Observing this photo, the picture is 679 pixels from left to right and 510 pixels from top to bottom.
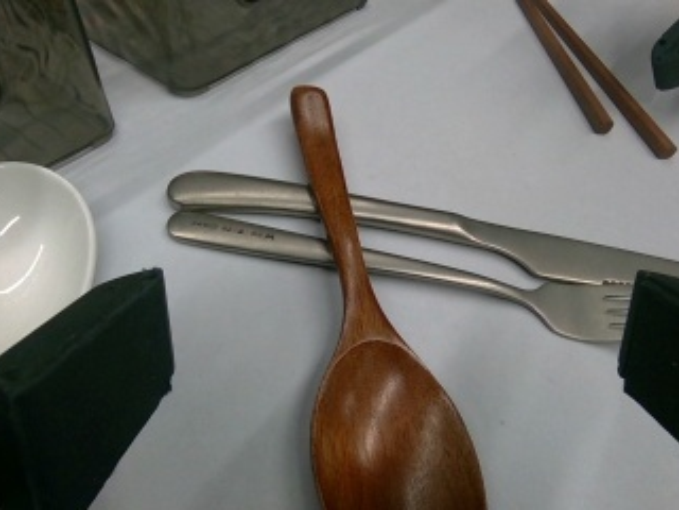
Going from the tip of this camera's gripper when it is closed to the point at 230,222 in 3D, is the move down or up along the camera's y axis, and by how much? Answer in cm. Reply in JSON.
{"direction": "up", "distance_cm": 1.9}

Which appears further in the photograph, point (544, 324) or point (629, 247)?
point (629, 247)

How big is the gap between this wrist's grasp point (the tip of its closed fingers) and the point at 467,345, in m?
0.050

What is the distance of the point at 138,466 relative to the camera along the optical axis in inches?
4.63

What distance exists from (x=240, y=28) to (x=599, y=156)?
18.0cm

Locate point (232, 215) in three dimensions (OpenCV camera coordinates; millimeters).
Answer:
(-39, -14, 171)

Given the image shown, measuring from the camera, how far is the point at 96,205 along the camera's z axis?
16.8 centimetres

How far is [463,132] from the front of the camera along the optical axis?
217 mm

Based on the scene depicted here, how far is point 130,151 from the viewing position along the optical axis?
0.187 m

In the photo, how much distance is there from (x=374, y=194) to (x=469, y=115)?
3.11 inches

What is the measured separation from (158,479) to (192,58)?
0.537ft

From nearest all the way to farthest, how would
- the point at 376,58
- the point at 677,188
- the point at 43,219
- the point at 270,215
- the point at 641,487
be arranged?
the point at 641,487 < the point at 43,219 < the point at 270,215 < the point at 677,188 < the point at 376,58

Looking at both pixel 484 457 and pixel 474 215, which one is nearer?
pixel 484 457

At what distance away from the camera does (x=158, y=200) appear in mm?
172

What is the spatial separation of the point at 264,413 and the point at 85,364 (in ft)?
0.243

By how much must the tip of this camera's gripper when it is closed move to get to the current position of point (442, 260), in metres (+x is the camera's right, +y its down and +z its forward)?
(0.024, -0.006, 0.054)

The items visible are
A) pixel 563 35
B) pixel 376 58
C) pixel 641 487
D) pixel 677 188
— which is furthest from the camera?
pixel 563 35

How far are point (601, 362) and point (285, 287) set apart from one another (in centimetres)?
10.8

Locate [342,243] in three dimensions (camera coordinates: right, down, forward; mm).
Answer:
(1, -4, 151)

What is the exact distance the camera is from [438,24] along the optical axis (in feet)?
0.926

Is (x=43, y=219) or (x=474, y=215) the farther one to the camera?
(x=474, y=215)

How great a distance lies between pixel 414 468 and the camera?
0.111m

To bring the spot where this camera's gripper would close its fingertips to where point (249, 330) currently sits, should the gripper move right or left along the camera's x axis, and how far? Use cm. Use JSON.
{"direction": "left", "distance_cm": 4.1}

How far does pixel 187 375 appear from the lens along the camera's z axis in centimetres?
13.3

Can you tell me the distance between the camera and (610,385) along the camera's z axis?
144mm

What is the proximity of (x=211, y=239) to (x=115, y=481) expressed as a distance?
7.7 cm

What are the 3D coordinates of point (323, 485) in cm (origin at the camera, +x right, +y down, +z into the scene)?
(-0.4, 5.4, 10.8)
